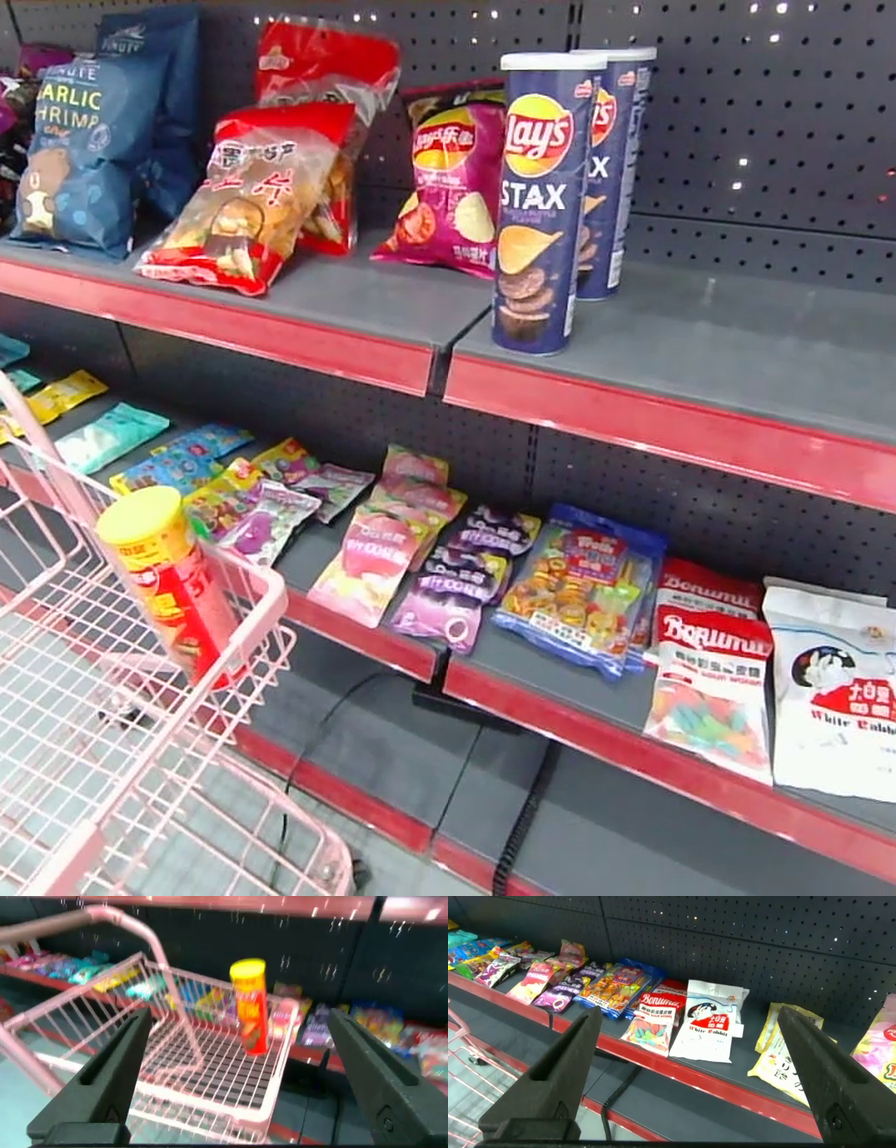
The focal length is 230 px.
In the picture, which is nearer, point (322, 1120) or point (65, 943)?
point (322, 1120)

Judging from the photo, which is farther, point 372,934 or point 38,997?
point 38,997

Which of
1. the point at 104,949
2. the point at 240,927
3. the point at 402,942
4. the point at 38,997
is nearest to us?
the point at 402,942

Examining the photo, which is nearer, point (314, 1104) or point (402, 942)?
point (402, 942)

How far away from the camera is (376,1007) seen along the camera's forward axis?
797 mm

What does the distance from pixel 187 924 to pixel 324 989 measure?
0.611 metres

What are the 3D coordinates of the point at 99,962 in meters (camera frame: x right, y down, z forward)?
(-0.685, -0.351, 1.232)

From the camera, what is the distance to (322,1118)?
927mm

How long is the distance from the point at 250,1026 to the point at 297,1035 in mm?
299

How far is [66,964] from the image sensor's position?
1.234m

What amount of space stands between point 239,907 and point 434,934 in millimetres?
575

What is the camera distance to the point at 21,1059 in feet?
1.171

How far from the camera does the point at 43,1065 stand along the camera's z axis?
377 mm

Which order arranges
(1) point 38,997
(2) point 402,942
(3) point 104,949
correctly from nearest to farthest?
(2) point 402,942, (3) point 104,949, (1) point 38,997

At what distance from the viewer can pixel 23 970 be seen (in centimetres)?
123.7

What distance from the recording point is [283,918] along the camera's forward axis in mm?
780

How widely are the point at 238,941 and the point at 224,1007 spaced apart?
0.925 feet

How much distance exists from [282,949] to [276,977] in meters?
0.113

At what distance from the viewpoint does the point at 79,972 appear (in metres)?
1.127

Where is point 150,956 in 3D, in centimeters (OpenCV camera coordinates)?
(-37.8, -35.6, 114.2)

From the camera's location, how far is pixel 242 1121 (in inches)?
11.65

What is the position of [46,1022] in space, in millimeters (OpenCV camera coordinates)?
(-1269, -30, 1596)

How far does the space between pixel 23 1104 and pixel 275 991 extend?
1.396 metres
